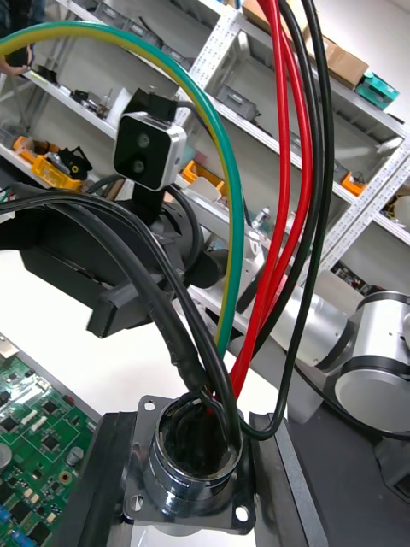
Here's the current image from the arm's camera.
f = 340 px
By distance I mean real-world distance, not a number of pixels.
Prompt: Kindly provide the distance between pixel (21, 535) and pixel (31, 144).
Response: 2.82 m

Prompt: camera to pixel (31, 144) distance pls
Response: 2.50 m

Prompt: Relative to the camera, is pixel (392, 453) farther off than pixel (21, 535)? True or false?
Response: True

